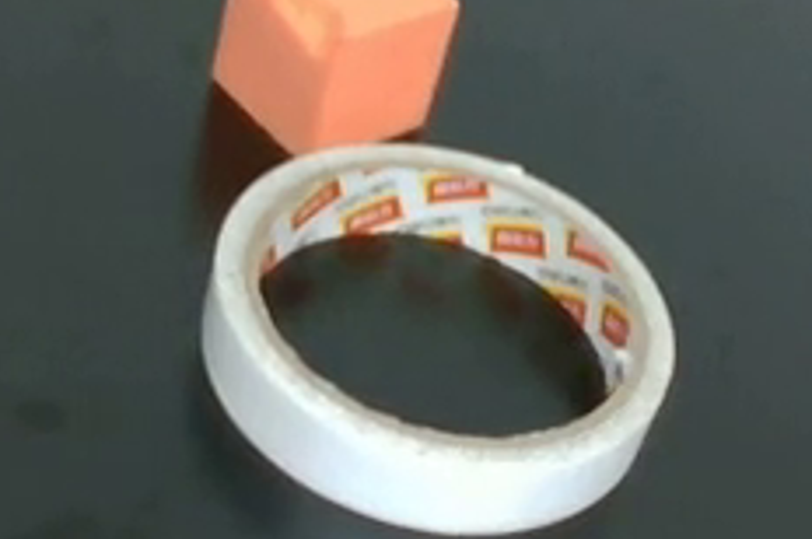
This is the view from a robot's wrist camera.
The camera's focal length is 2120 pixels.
Does a 5 centimetres opening suffice to grasp the tape roll at (x=397, y=470) across its width? True or false?
Answer:
false
How far into the scene is the tape roll at (x=397, y=470), counting from the camera, in centimetres?
Answer:
39.7
